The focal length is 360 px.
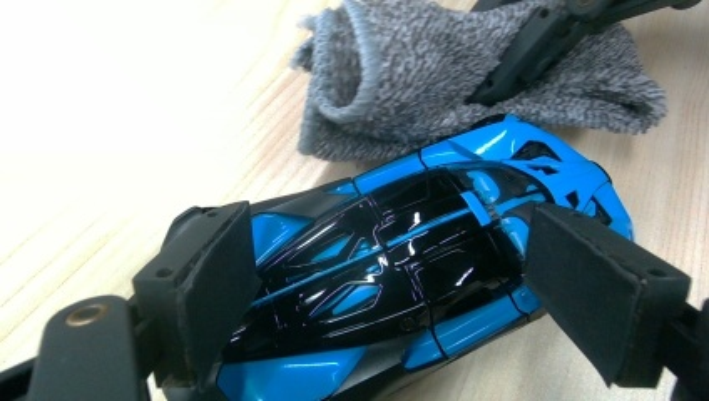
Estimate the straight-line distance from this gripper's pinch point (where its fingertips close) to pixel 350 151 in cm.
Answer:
3.7

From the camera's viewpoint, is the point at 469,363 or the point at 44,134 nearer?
the point at 469,363

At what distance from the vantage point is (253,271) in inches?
3.39

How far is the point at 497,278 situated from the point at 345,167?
7.6 centimetres

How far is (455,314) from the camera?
9.9 centimetres

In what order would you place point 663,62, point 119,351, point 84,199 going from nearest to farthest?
point 119,351
point 84,199
point 663,62

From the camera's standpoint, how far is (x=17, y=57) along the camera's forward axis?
0.18 m

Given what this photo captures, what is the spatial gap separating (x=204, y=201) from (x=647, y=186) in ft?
0.59

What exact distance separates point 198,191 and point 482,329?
11.6 cm

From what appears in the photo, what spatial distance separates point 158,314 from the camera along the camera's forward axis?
2.34 inches

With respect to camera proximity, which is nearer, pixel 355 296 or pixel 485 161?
pixel 355 296

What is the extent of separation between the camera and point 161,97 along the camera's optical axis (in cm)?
17.1

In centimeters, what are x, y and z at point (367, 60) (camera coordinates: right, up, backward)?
(0.4, 4.4, -11.3)

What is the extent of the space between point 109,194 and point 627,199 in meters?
0.21

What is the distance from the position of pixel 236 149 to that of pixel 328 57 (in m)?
0.06

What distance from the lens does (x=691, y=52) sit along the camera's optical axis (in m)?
0.19

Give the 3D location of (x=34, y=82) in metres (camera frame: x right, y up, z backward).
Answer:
(-0.155, 0.057, -0.175)

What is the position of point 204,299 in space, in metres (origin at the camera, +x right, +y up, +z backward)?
(-0.027, -0.018, -0.065)

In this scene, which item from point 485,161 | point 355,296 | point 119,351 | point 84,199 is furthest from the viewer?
point 84,199

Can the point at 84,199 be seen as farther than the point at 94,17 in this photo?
No

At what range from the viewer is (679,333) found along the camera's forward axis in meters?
0.06

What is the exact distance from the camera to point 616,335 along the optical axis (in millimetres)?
62

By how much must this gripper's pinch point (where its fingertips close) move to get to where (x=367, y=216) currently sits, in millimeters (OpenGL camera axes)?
(-6, 3, 6)

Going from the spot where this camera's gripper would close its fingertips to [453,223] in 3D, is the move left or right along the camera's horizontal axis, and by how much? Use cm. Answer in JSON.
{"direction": "right", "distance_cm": 1.9}

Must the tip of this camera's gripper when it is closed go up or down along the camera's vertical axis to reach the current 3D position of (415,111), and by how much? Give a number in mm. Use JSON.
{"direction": "up", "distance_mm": 39}

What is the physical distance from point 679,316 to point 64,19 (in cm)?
28.1

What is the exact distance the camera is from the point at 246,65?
182mm
